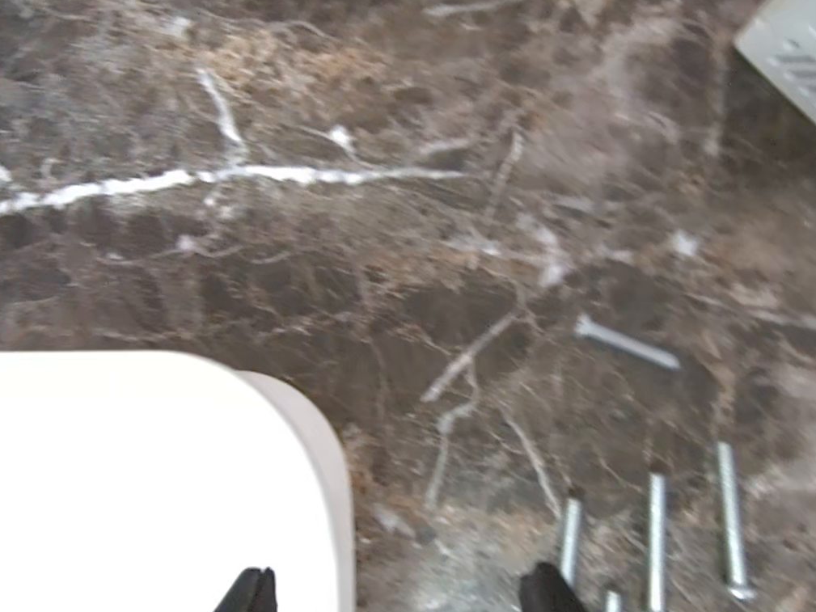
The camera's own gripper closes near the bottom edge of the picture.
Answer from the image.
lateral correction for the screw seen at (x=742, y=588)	right
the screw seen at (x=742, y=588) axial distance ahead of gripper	1.9 in
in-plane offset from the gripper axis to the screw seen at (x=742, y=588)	right by 4.2 in, down by 2.5 in
